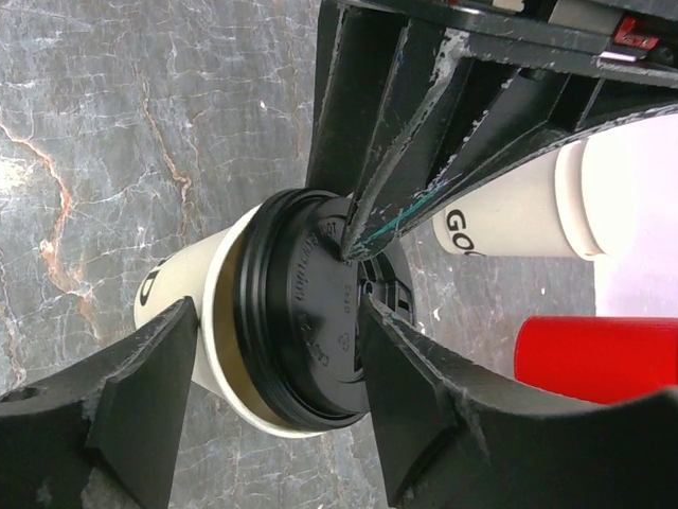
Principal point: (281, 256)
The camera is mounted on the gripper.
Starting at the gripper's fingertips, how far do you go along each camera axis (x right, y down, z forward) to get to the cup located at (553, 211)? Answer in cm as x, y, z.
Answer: (18.7, -4.7, 16.1)
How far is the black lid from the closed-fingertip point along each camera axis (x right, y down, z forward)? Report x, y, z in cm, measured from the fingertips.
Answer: (0.7, -0.7, 0.2)
